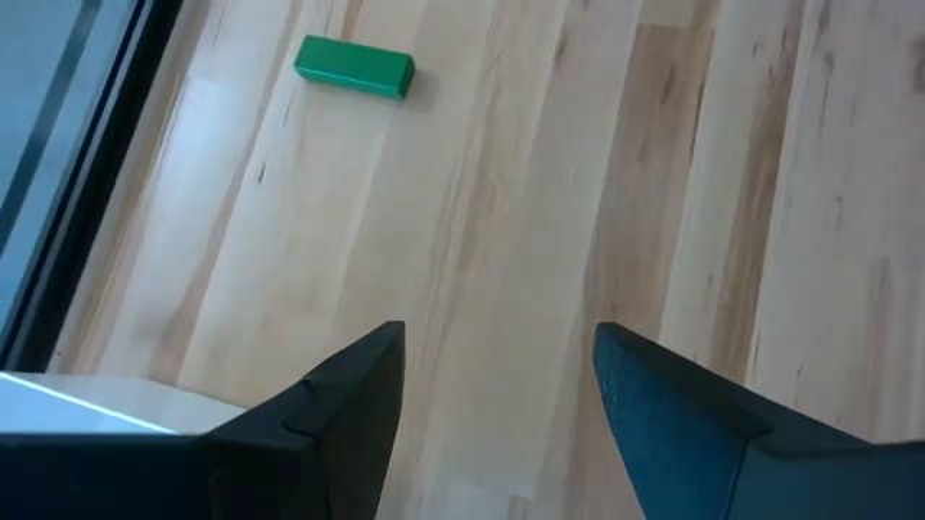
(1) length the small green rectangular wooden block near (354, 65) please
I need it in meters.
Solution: 0.078m
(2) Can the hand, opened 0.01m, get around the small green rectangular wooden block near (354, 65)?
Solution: no
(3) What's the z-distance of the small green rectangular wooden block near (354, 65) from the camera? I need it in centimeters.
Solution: 29.2cm
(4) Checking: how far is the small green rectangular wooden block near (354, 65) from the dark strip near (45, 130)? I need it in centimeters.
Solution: 23.8cm
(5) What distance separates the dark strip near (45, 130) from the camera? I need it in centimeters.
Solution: 33.3cm
